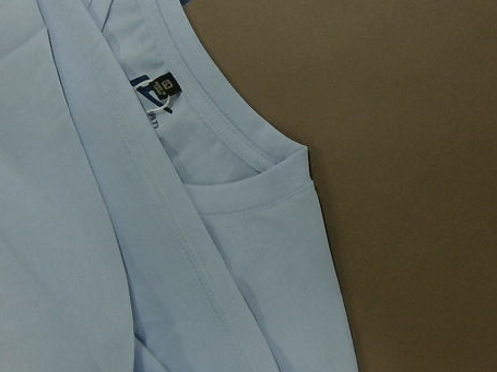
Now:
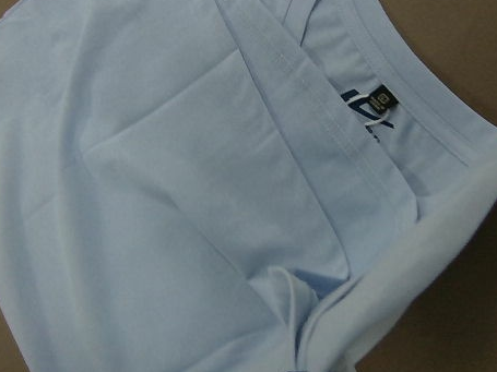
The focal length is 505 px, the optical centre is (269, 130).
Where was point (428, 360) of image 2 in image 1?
out of view
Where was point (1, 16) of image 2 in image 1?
out of view
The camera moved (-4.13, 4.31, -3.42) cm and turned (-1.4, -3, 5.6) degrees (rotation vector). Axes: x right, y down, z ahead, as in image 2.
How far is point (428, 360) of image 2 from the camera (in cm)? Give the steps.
Same point in image 1: out of view, so can't triangulate
Depth ≈ 28.6 cm
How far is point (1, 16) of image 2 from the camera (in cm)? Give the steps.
Same point in image 1: out of view, so can't triangulate
Depth ≈ 43.3 cm
